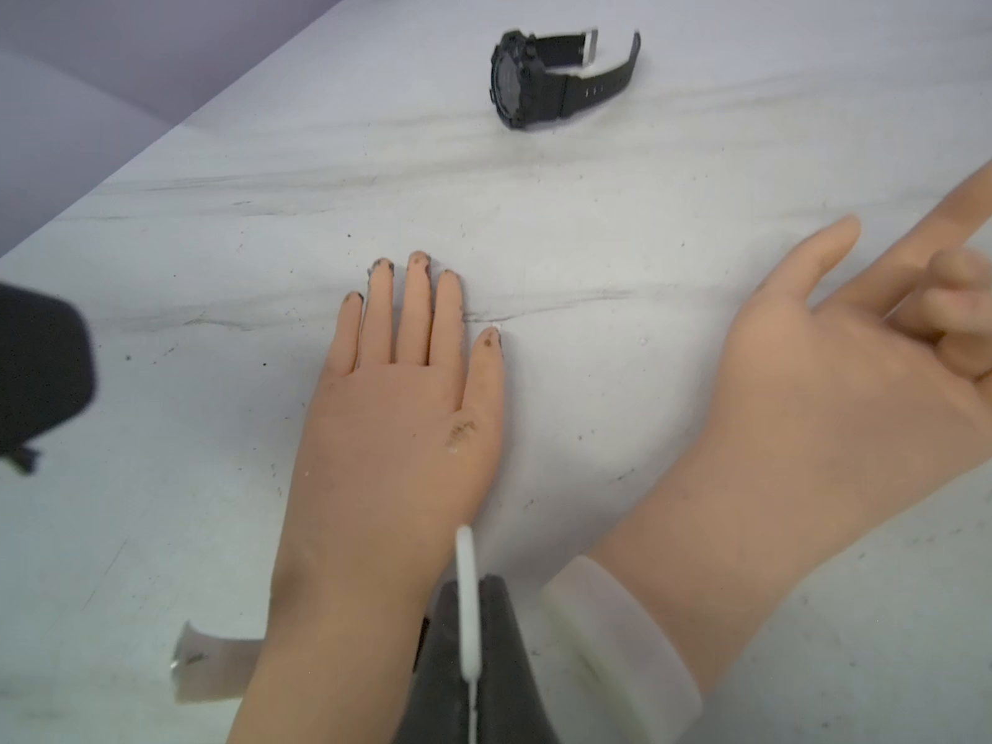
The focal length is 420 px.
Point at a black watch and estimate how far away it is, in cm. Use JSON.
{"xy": [532, 94], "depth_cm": 28.3}
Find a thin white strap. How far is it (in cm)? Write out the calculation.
Position in the image: (644, 683)
Edges: (590, 671), (659, 628)
Span in pixels = sqrt((659 - 590)^2 + (671 - 628)^2) = 81 px
True span ≈ 2.1 cm
Distance from the camera = focal length * true span / span in pixels = 420 * 2.1 / 81 = 10.9 cm
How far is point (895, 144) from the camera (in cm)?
24.4
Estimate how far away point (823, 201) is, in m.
0.231
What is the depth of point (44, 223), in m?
0.394
